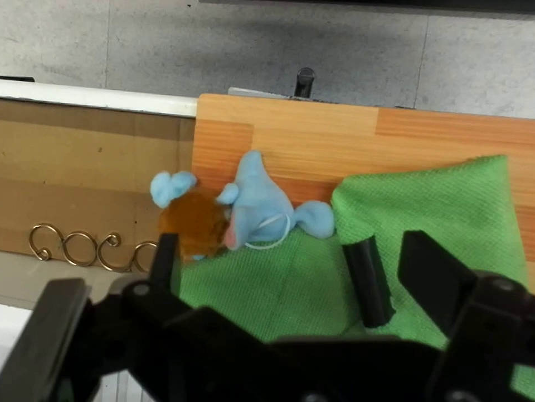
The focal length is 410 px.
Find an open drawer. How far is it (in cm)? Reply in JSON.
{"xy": [53, 151], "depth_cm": 39.2}
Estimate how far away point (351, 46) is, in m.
0.81
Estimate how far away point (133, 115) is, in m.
0.36
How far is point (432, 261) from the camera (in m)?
0.14
